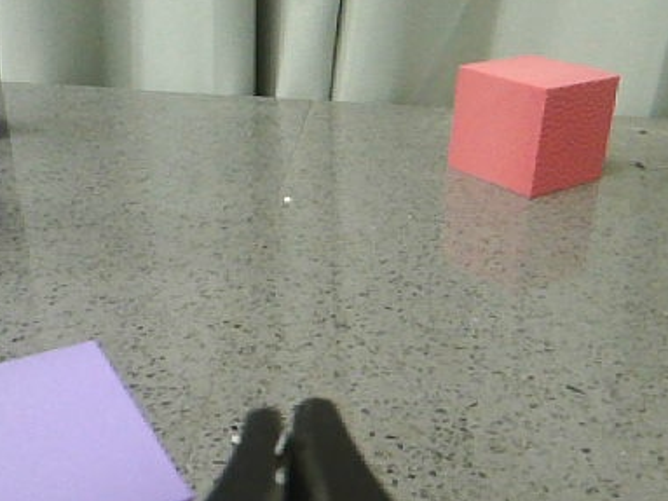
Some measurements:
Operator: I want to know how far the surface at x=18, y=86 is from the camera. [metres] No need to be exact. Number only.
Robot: 0.63
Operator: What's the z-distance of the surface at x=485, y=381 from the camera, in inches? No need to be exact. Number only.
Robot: 12
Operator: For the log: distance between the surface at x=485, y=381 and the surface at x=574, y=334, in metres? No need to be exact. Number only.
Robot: 0.05
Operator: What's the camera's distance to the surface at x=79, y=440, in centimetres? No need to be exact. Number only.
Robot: 17
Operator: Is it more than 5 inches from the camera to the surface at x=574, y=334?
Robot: yes
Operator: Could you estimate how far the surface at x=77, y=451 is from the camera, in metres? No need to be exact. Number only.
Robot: 0.16
